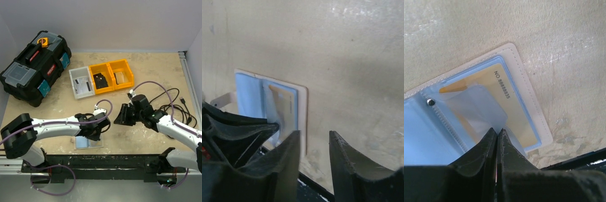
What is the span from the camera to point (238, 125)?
22.3 centimetres

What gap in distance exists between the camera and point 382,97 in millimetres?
183

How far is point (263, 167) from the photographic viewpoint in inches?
2.96

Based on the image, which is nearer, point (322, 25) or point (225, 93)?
point (322, 25)

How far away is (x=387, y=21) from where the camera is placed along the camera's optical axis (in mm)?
162

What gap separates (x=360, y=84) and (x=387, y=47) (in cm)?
4.3

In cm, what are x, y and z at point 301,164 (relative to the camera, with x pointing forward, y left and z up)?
(29.5, 0.2, -9.6)

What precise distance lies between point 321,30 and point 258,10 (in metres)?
0.107

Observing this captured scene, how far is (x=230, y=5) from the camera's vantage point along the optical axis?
0.992ft

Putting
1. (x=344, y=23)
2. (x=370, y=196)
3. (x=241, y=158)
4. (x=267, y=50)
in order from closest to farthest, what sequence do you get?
1. (x=370, y=196)
2. (x=344, y=23)
3. (x=241, y=158)
4. (x=267, y=50)

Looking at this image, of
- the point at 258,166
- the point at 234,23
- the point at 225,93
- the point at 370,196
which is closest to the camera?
the point at 370,196

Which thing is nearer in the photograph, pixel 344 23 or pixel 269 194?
pixel 269 194

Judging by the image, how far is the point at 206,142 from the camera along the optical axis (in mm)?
166

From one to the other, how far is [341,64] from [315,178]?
0.562 feet

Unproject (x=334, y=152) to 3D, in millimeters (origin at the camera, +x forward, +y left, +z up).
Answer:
(104, -17, -28)

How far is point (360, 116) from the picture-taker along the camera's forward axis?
0.205 meters

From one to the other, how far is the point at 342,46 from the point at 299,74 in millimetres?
70

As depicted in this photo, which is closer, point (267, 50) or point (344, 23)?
point (344, 23)

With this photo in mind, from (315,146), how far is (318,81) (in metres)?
0.091

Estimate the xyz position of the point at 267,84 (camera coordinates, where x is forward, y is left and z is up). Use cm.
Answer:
(28.7, 5.0, 2.3)

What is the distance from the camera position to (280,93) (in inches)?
10.78

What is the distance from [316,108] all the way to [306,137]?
5.0 cm

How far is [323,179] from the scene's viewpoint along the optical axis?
0.272 meters
